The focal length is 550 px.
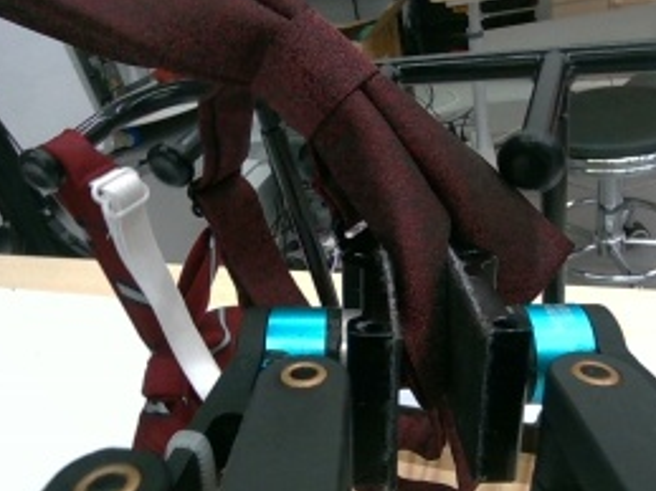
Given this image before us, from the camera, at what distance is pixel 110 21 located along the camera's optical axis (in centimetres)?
8.8

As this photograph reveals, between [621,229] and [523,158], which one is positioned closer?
[523,158]

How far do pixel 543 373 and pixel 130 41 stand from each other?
81 mm

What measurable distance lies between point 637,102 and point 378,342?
3.748 feet

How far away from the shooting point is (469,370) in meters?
0.081

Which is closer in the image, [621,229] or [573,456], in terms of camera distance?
[573,456]

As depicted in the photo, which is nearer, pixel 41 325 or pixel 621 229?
pixel 41 325

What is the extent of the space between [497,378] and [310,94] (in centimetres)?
5.5

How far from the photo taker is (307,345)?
0.081 metres

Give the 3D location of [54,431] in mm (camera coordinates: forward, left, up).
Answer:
(336, 165, -113)

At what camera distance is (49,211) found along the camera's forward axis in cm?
140.1

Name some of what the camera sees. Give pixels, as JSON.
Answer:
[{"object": "dark red bow tie", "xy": [378, 165]}]

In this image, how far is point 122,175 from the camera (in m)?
0.165

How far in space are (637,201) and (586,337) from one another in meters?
1.347

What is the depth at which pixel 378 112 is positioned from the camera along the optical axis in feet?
0.313

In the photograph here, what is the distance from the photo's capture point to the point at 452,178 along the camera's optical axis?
97mm

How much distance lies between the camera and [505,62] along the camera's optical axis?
142 mm

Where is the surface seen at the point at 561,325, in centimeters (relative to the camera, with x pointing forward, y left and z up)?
(7.8, -3.4, -1.2)
